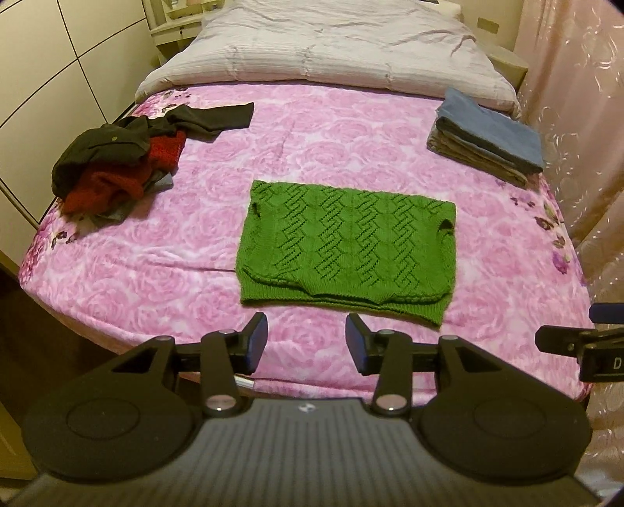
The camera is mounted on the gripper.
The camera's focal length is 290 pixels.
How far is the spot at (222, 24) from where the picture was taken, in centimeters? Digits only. 119.2
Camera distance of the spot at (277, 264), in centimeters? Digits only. 50.0
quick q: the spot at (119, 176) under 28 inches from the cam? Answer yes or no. yes
